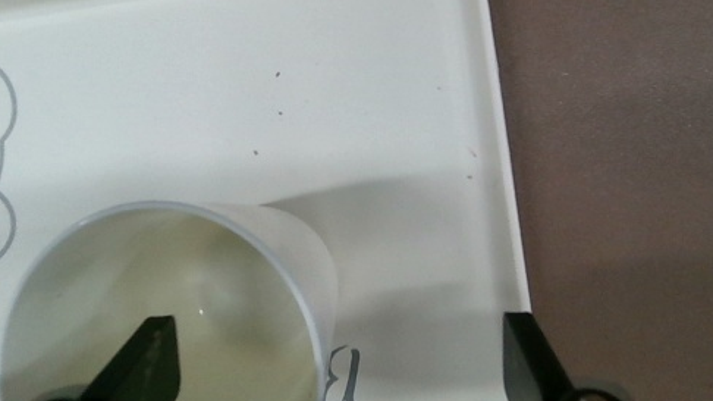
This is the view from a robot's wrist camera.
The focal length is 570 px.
- The bear tray located at (390, 43): how far in front of the fingers, along the direction the hand points?
- about 4.7 centimetres
- What's the left/right, up/down, in/out move that gets the jaws onto the white cup located at (235, 351)?
- left 3.9 centimetres, down 2.7 centimetres, forward 3.4 centimetres
- To get the tool pointing straight at the bear tray located at (390, 43), which way do I go and by how much?
- right 1.6 centimetres, up 8.1 centimetres
